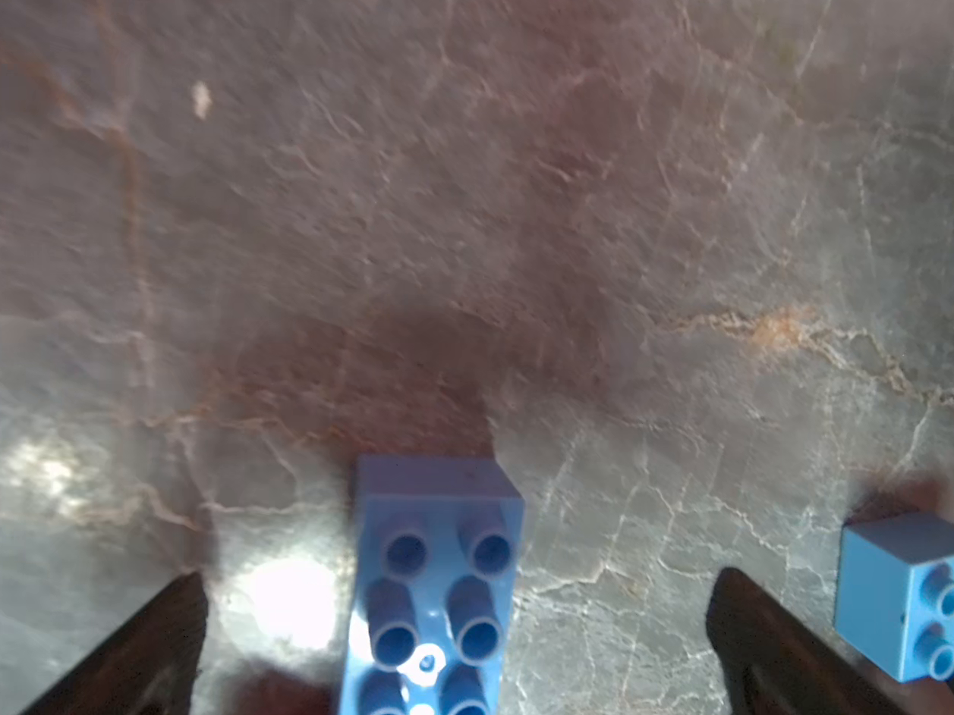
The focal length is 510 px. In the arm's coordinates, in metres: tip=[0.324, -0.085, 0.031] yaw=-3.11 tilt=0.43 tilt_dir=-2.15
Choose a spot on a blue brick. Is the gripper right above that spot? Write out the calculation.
Blue brick: pixel (440, 509)
Going straight down, the gripper lands at: (448, 593)
Gap right in the picture ≈ -0.002 m
Gap up in the picture ≈ 0.015 m
Picture right, in the arm's axes = (cos(yaw), sin(yaw)) = (cos(-3.11), sin(-3.11)) = (-1.000, -0.032)
Picture up, in the arm's axes = (-sin(yaw), cos(yaw)) = (0.032, -1.000)
Move = gap right × picture right + gap up × picture up = -0.002 × (-1.000, -0.032) + 0.015 × (0.032, -1.000) = (0.002, -0.015) m
Target = tip + move = (0.324, -0.085) + (0.002, -0.015) = (0.326, -0.100) m
Distance to move = √(0.002² + (-0.015)²) = 0.015 m
Lined up (within 0.02 m)? 0.015 < 0.02, so yes
